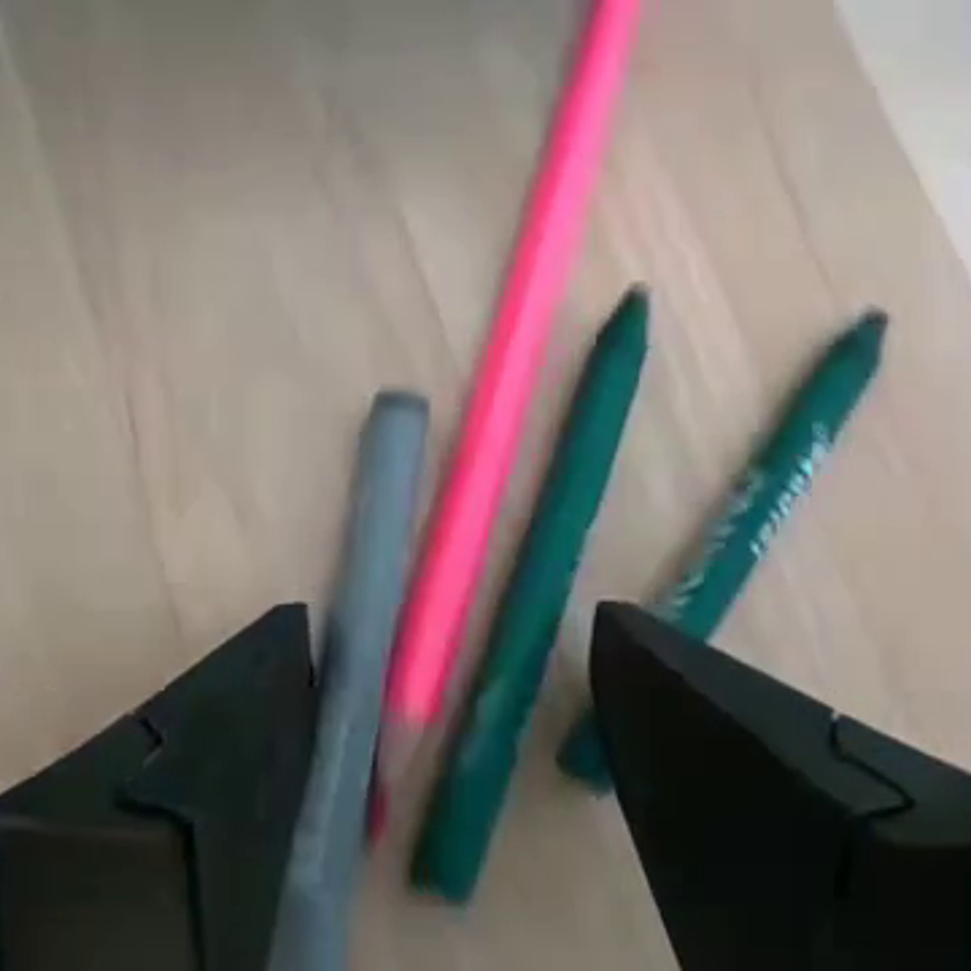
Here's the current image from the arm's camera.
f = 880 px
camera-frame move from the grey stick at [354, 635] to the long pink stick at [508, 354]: 19mm to the right, 32mm up and 10mm forward
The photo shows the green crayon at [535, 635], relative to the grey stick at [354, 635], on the right.
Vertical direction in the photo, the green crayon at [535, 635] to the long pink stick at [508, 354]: up.
